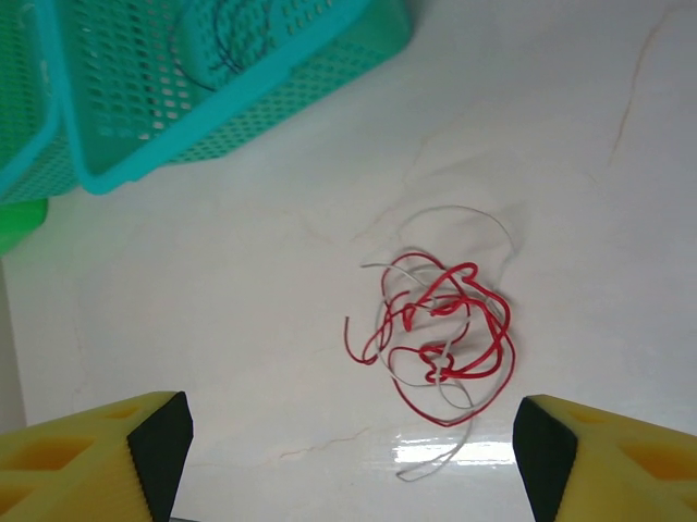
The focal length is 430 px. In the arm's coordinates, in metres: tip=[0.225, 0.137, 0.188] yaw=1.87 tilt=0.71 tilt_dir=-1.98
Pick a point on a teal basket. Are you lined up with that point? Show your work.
Teal basket: pixel (150, 89)
Going straight down, the gripper lands at: (521, 313)
Offset right in the picture ≈ -0.277 m
Offset up in the picture ≈ 0.166 m
Picture right, in the arm's axes = (cos(yaw), sin(yaw)) = (cos(1.87), sin(1.87)) = (-0.295, 0.956)
Picture up, in the arm's axes = (-sin(yaw), cos(yaw)) = (-0.956, -0.295)
Move = offset right * picture right + offset up * picture up = -0.277 * (-0.295, 0.956) + 0.166 * (-0.956, -0.295) = (-0.077, -0.314) m
New position = tip + move = (0.225, 0.137) + (-0.077, -0.314) = (0.148, -0.177) m
Distance to move = sqrt((-0.077)^2 + (-0.314)^2) = 0.323 m
Lined up (within 0.02 m)? 0.323 >= 0.02, so no
